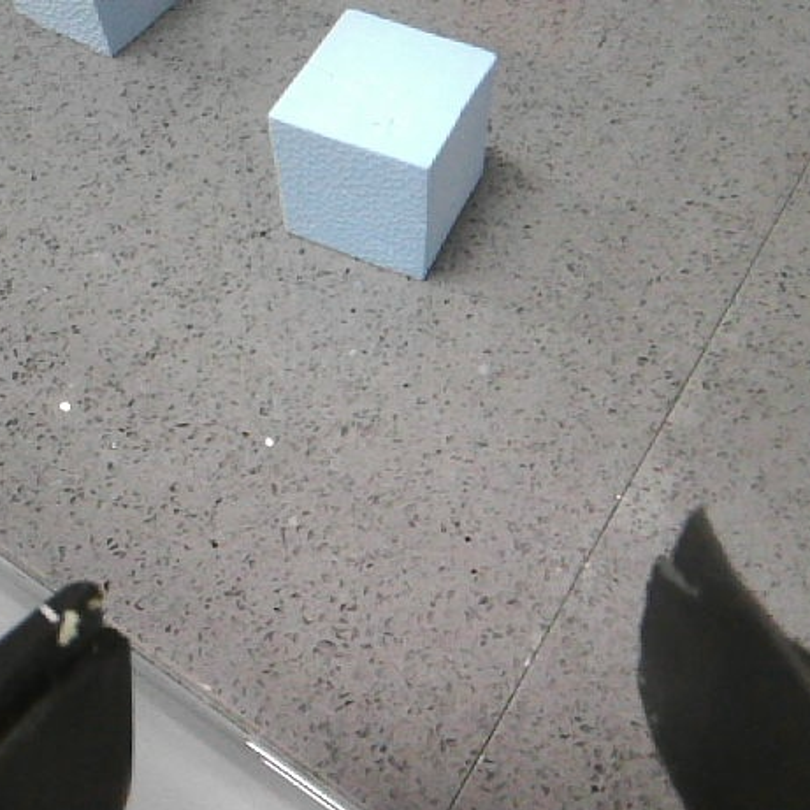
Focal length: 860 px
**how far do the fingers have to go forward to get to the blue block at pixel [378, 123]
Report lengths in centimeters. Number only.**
20.0

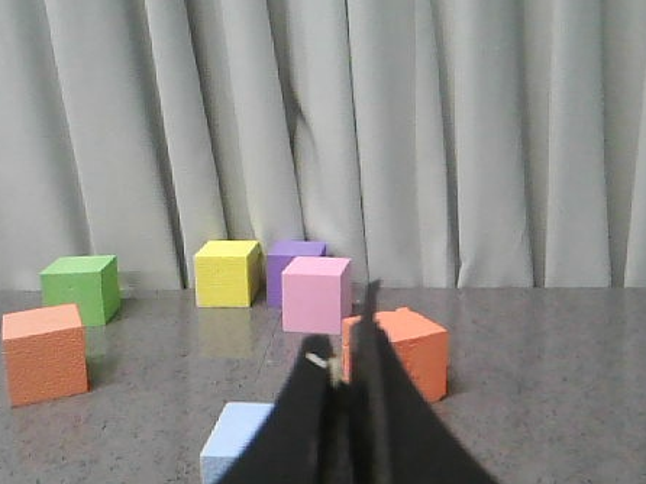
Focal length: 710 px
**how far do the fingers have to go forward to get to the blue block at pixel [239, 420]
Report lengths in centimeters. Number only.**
25.8

